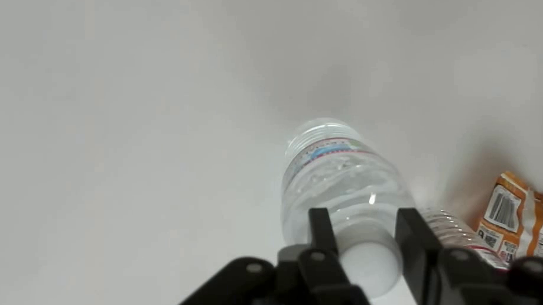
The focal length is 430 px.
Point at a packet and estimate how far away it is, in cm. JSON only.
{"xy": [532, 225], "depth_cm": 36.7}
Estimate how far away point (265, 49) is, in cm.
35.9
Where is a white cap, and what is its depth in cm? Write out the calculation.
Position in the image: (368, 249)
Opposite edges: (354, 224), (387, 291)
Size in the image = √((387 − 354)² + (291 − 224)²) = 75 px
True size ≈ 2.7 cm
Distance = focal length × true size ÷ size in the image = 430 × 2.7 ÷ 75 = 15.5 cm
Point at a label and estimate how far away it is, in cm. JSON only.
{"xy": [334, 145], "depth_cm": 21.7}
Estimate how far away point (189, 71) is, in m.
0.36
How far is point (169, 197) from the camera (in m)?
0.40
